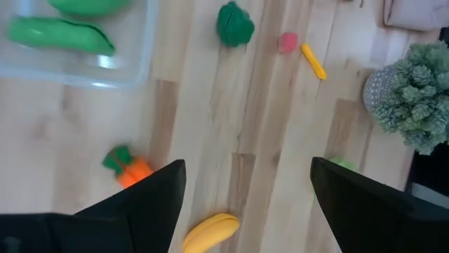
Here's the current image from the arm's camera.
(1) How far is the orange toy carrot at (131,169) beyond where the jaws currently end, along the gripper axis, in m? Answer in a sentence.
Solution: The approach-axis offset between the TCP and the orange toy carrot at (131,169) is 0.140 meters.
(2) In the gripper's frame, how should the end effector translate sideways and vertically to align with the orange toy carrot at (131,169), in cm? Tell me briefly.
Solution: Shift 12.3 centimeters to the left and 8.1 centimeters down.
